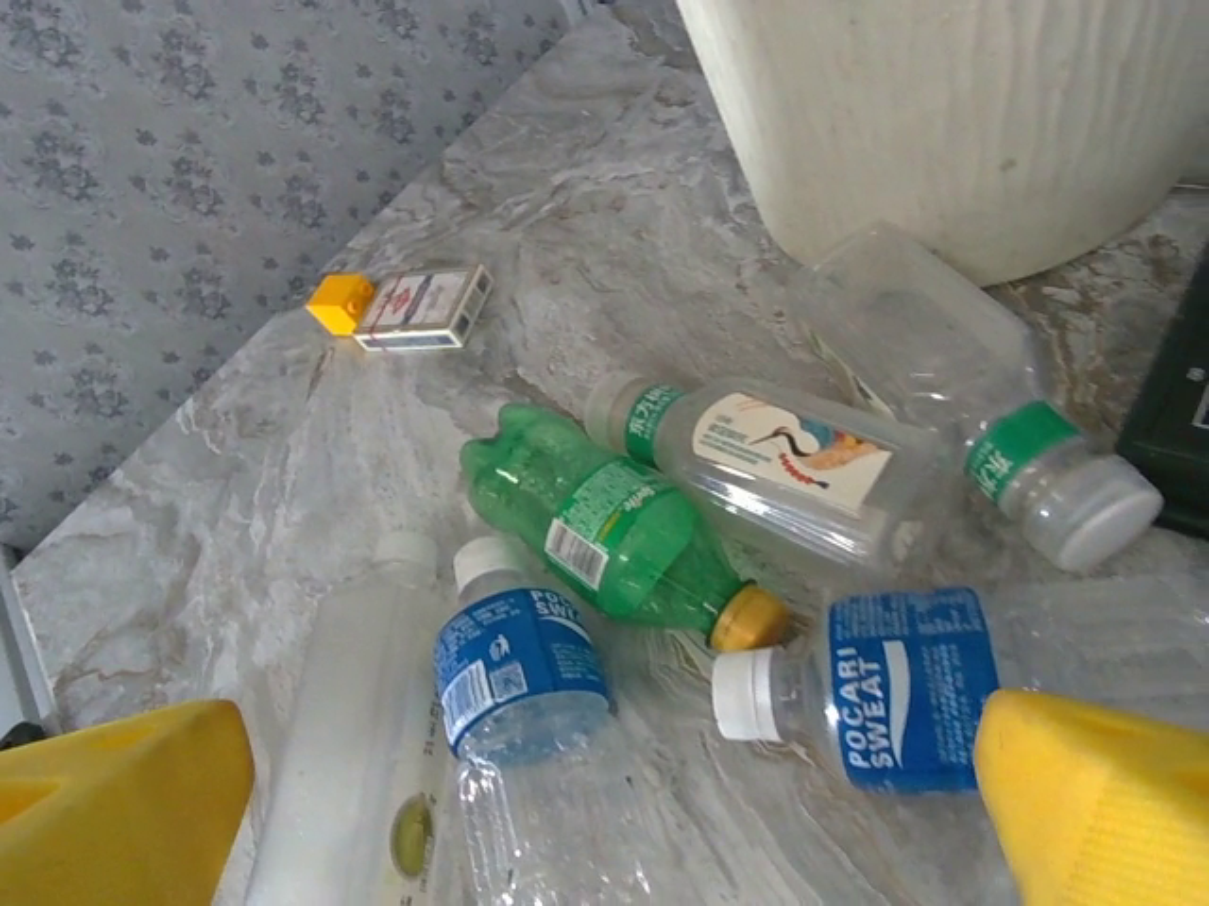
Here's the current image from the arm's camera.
Give three numbers, x, y, z, in cm: the position of the blue label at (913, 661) relative to the camera, with axes x right, y forward, z up. Answer: [9.0, 21.5, -6.1]
